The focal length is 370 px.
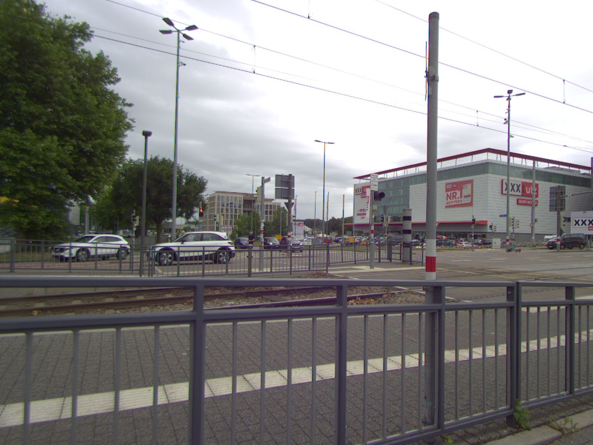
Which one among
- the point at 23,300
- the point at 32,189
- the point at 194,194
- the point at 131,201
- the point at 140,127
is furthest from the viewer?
the point at 131,201

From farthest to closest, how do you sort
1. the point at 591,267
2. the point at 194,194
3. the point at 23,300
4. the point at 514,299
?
the point at 194,194, the point at 591,267, the point at 23,300, the point at 514,299

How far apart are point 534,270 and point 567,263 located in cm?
438

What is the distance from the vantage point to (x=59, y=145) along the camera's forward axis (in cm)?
2711

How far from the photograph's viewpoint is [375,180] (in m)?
14.8

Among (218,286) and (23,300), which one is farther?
(218,286)

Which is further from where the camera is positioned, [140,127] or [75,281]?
[140,127]

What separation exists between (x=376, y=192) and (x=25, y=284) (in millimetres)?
11289

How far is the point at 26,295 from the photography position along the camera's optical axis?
8.45m

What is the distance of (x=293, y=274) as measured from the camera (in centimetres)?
1222

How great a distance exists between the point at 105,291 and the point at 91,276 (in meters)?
2.15

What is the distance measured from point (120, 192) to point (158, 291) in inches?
1617

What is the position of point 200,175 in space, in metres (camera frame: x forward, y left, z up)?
(48.88, 12.24, 5.71)

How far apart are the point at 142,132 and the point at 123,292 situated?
5.93 meters

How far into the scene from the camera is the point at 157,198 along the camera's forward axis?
45.5m

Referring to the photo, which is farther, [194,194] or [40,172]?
[194,194]

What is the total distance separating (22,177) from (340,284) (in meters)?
23.9

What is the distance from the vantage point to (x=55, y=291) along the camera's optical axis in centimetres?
909

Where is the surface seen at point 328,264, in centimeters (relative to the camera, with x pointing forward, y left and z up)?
(1575, -137, -170)

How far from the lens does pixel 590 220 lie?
65.6 m

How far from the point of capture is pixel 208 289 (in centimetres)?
976

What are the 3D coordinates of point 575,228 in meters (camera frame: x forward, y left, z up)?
(67.89, -53.62, -1.13)

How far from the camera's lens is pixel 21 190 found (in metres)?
25.8
